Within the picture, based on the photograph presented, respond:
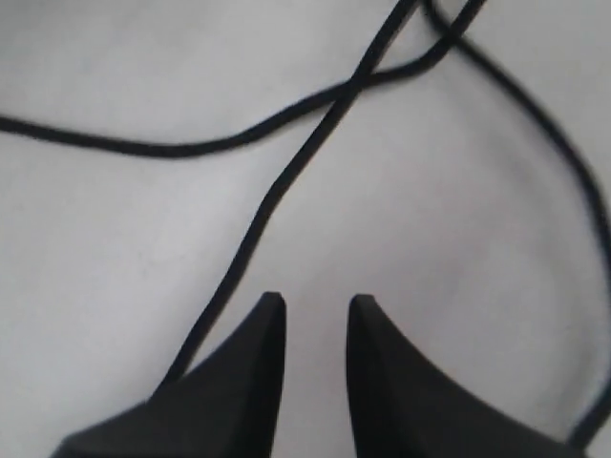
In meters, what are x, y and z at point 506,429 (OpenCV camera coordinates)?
(0.027, 0.029, 0.063)

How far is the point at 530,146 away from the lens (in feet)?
0.744

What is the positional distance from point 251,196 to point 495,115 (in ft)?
0.404

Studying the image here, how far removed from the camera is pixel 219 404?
6.8 cm

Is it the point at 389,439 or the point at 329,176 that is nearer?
the point at 389,439

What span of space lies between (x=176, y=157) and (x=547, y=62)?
0.185m

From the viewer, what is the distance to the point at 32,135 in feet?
0.712

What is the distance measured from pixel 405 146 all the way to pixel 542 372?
0.398ft

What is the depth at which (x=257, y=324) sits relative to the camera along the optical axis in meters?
0.097

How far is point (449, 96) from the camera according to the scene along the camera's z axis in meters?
0.227

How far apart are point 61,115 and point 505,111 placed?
0.209 meters

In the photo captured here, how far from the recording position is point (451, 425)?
64mm

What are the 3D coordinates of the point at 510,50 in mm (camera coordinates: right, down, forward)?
(101, -78, 232)

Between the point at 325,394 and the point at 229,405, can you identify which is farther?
the point at 325,394

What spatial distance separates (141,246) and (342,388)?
0.111 m

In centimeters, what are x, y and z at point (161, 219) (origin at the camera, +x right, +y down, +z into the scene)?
(-6.5, 0.5, 21.6)

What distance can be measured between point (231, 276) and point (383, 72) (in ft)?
0.392

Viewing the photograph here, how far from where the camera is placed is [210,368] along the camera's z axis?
0.080 metres

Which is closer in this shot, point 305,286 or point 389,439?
point 389,439

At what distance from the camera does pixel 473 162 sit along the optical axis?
225 mm

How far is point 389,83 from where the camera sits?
22.7 cm
